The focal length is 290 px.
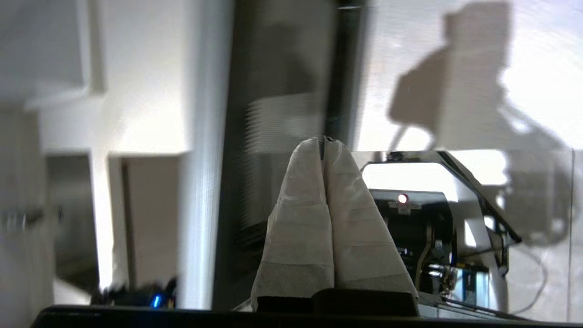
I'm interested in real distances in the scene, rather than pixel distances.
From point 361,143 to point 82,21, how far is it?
0.869 m

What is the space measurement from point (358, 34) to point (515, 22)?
185mm

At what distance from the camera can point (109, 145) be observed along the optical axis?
0.853m

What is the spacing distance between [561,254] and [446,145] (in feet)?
2.869

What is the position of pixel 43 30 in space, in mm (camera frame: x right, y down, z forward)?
(-646, -351, 757)

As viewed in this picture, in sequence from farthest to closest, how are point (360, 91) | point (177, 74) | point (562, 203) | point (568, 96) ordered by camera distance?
1. point (562, 203)
2. point (177, 74)
3. point (360, 91)
4. point (568, 96)

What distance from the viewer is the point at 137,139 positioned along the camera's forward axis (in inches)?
30.17

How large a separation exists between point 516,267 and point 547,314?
0.162 m

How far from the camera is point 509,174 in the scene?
94.3cm

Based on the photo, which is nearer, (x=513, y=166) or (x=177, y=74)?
(x=177, y=74)

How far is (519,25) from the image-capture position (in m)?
0.325

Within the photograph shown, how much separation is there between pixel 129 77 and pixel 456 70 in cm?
75.3

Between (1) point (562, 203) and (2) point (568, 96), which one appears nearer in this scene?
(2) point (568, 96)

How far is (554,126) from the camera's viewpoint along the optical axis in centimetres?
31.8

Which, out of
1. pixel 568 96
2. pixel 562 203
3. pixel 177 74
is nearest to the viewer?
pixel 568 96

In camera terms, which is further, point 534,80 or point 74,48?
point 74,48

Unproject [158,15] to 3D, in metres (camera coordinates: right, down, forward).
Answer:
(-0.307, -0.347, 0.672)

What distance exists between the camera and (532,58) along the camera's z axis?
32.2cm

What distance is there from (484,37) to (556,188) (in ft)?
2.701

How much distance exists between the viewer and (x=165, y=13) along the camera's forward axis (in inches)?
25.95

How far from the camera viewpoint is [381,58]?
40.8cm

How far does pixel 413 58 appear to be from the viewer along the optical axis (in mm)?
387

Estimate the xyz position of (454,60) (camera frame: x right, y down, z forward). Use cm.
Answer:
(20.4, -13.1, 36.3)
